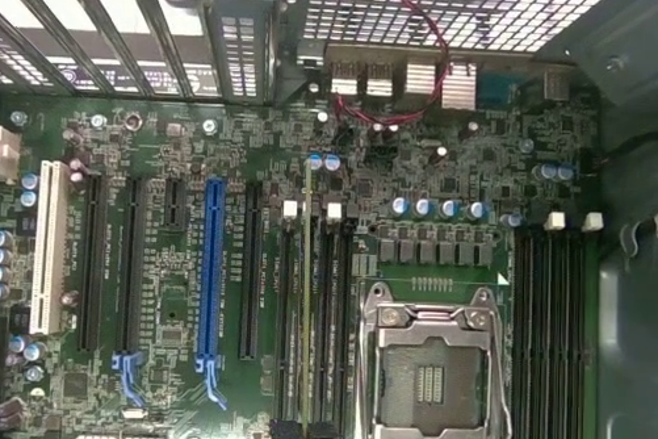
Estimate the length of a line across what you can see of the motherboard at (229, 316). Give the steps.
Real span ≈ 30.9 cm
Edges: (9, 323), (596, 306)
Span in pixels = √((596 - 9)² + (323 - 306)²) = 587 px
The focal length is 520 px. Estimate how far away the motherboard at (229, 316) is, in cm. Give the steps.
Distance = focal length × real span / span in pixels = 520 × 30.9 / 587 = 27.4 cm
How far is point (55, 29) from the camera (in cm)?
20.0
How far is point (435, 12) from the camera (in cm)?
21.1
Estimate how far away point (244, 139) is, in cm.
27.7
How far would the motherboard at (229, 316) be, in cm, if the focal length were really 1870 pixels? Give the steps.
Distance = focal length × real span / span in pixels = 1870 × 30.9 / 587 = 98.4 cm
